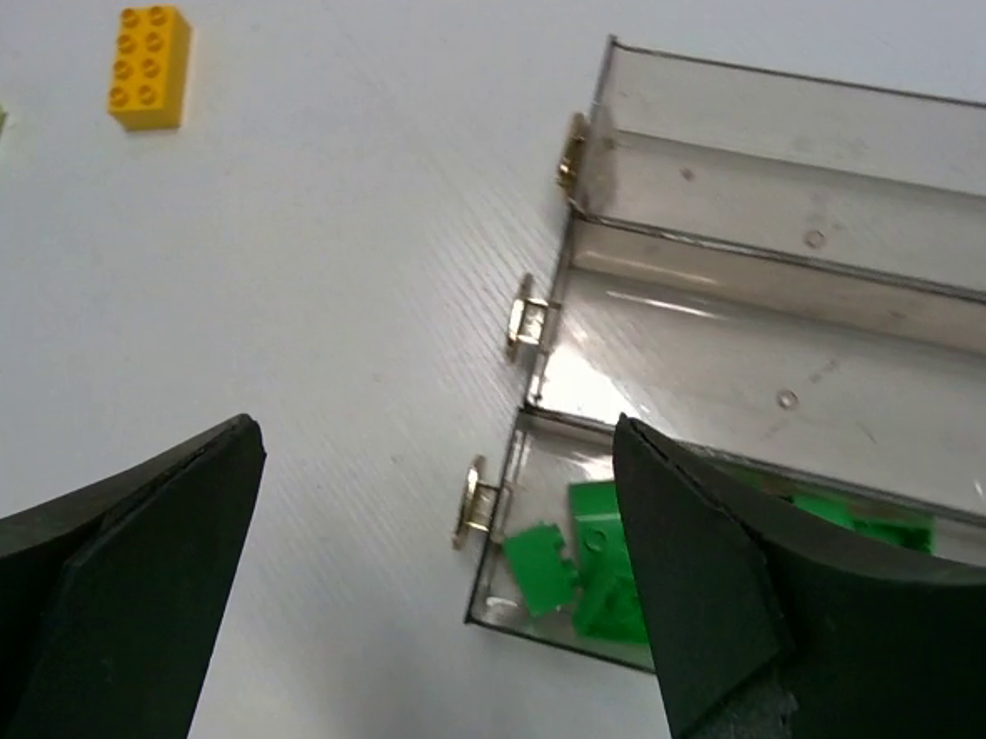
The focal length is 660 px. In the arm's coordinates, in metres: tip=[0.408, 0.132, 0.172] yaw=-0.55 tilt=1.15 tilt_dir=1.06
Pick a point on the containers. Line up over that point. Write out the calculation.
Containers: pixel (764, 201)
Going straight down, the gripper lands at: (473, 474)
Error right in the image ≈ 0.137 m
Error up in the image ≈ 0.133 m
Image right, in the arm's axes = (cos(yaw), sin(yaw)) = (cos(-0.55), sin(-0.55)) = (0.853, -0.523)
Image up, in the arm's axes = (-sin(yaw), cos(yaw)) = (0.523, 0.853)
Move = error right · image right + error up · image up = 0.137 · (0.853, -0.523) + 0.133 · (0.523, 0.853) = (0.186, 0.042) m
New position = tip + move = (0.408, 0.132) + (0.186, 0.042) = (0.594, 0.174) m
Length of the move = √(0.186² + 0.042²) = 0.191 m
Lined up to begin with (within 0.02 m)? 0.191 ≥ 0.02, so no
